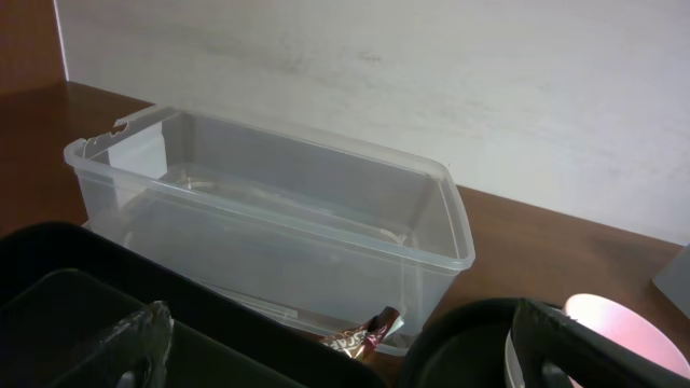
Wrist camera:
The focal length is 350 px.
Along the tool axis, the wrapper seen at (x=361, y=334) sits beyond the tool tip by 11.8 centimeters.
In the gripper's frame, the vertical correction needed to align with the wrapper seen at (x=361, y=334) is 13.7 centimeters down.
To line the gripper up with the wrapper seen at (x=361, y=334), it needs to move 1.3 centimeters right.
